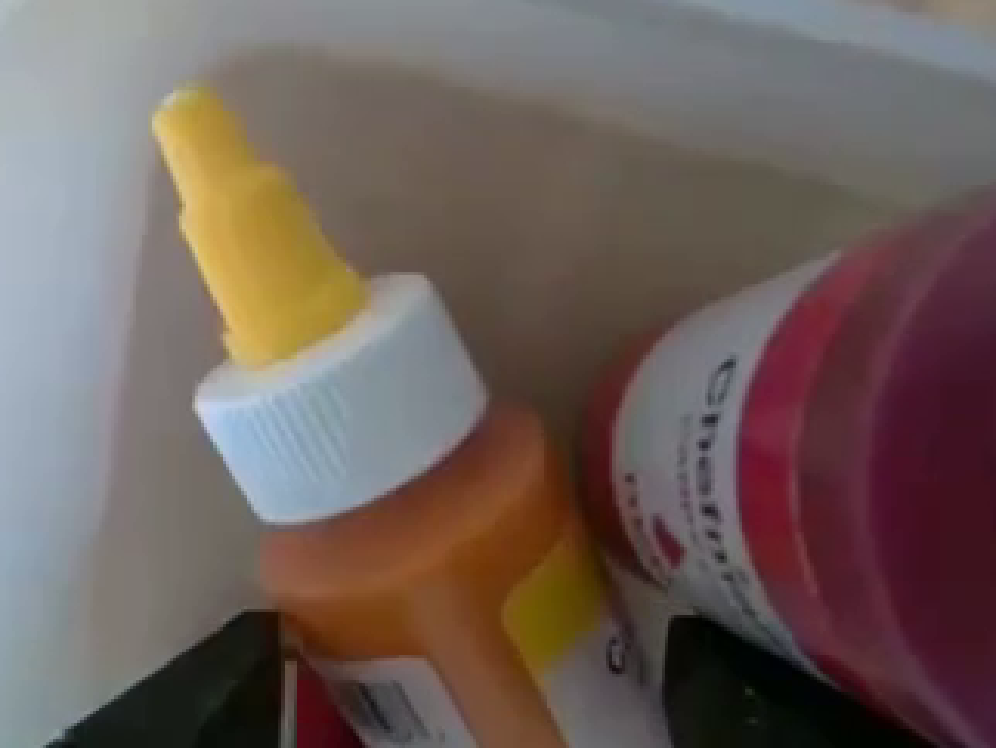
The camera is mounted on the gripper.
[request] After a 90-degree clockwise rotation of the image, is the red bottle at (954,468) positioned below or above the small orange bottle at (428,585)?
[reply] Below.
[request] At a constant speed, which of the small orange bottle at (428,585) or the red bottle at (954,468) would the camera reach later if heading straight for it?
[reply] The small orange bottle.
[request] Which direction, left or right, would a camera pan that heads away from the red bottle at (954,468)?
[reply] Left.
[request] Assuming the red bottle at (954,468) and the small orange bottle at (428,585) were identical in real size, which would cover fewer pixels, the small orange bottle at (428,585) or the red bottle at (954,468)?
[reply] The small orange bottle.
